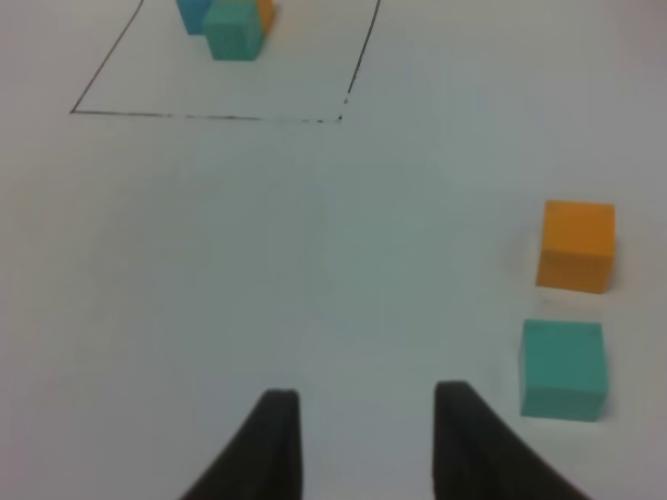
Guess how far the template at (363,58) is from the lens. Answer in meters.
approximately 0.586 meters
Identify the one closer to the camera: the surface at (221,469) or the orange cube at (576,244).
the surface at (221,469)
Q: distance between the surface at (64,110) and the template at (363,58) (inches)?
approximately 10.5 inches
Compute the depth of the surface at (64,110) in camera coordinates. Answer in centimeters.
approximately 58.7 centimeters
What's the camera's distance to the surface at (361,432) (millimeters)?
approximately 368 millimeters
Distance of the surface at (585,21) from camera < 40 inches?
yep
